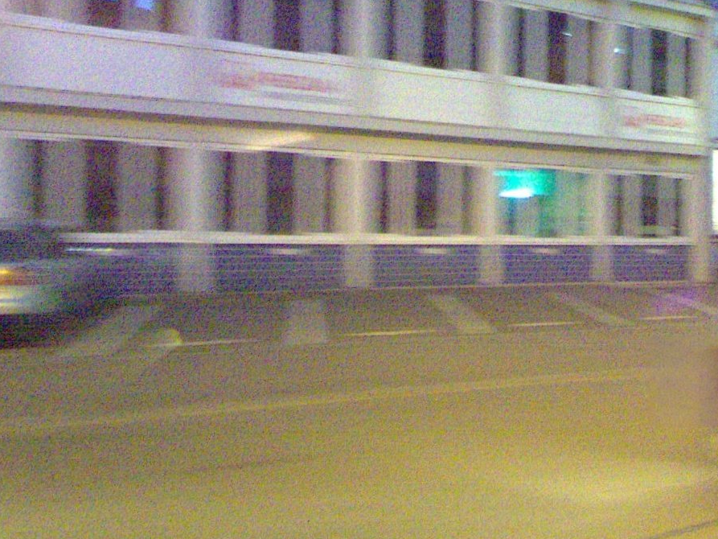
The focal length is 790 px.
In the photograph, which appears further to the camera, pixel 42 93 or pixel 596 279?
pixel 596 279

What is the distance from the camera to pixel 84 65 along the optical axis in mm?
13854

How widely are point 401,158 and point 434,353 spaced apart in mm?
6953

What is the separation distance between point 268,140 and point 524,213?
817cm

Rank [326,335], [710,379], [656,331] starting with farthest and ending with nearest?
[656,331], [326,335], [710,379]

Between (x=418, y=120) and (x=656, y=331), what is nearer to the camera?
(x=656, y=331)

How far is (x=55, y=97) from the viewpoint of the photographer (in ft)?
44.9

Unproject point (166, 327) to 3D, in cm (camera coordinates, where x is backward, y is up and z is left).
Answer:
(-1170, -76, 257)

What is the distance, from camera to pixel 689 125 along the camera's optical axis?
18.2 metres

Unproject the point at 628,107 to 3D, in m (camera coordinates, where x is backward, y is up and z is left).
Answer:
(-17.62, 3.64, -6.26)

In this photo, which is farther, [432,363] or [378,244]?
[378,244]

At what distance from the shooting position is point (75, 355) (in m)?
9.78

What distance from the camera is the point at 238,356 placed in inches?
380

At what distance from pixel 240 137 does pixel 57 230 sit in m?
4.24

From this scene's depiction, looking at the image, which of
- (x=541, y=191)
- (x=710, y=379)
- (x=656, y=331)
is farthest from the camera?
(x=541, y=191)

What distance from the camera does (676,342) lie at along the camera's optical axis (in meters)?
11.1

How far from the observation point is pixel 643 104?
17.8 metres

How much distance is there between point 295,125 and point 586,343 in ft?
23.7

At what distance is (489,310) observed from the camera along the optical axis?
13566mm

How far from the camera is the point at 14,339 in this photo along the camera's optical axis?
35.4 ft

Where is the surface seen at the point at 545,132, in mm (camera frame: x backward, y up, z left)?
(-16734, 2860, -4028)

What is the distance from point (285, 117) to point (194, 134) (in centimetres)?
158

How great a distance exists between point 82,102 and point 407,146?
5.82 m
